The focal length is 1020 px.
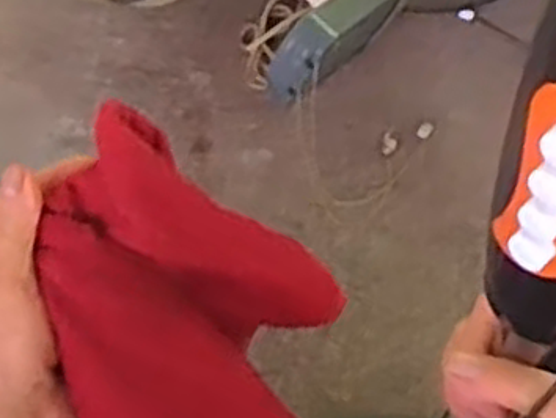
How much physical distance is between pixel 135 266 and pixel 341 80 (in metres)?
0.81

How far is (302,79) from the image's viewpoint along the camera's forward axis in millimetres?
1070

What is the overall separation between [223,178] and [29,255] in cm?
75.0

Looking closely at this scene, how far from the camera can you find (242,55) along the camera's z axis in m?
1.26

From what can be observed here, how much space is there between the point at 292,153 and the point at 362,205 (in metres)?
0.10

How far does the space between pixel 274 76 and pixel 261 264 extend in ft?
2.17

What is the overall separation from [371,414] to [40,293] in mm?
580

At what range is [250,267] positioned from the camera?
0.46 m

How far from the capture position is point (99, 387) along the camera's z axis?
44.2 centimetres

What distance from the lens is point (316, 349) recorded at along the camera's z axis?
1.04 metres

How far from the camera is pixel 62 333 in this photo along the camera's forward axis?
440 mm

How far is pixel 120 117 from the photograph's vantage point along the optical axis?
439 mm

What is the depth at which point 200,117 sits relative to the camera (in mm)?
1228

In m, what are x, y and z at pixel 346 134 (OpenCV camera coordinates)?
(0.080, -0.087, 1.198)

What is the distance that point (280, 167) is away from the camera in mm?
1180

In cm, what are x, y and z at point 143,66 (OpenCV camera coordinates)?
(-16.5, -17.5, 127.1)

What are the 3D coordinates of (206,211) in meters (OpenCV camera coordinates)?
(-0.030, 0.001, 0.435)
